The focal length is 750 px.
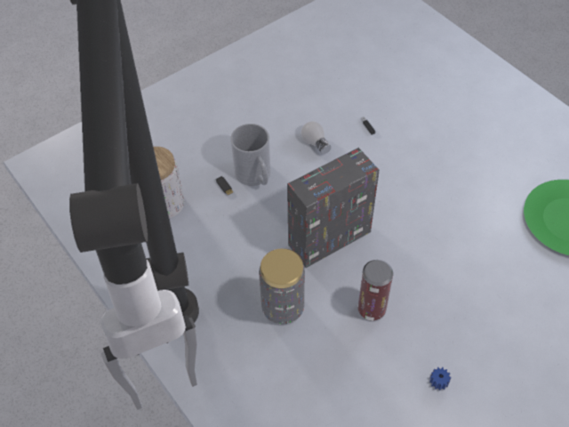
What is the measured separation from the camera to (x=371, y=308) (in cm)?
134.5

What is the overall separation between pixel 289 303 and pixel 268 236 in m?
0.216

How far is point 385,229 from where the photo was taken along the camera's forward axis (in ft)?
4.940

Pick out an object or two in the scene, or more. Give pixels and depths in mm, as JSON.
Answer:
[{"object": "bulb", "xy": [316, 136], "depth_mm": 1600}, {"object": "mug", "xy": [251, 162], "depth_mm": 1512}]

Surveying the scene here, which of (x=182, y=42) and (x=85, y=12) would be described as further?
(x=182, y=42)

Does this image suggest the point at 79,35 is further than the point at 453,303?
No

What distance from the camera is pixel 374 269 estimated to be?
1.294 m

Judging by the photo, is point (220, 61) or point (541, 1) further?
point (541, 1)

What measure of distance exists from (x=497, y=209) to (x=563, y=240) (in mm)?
140

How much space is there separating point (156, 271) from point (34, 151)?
0.560 metres

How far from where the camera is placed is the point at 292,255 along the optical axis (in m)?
1.301

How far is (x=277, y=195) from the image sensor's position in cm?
155.9

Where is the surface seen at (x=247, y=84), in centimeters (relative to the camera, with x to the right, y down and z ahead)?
(-8.6, -29.8, 174.9)

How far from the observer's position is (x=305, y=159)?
5.296 feet

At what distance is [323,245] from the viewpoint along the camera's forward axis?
142.8 cm

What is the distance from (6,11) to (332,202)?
2461 millimetres

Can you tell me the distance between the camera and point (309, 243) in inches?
54.76

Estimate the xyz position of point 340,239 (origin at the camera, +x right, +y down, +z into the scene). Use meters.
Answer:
(0.109, 0.051, 1.451)
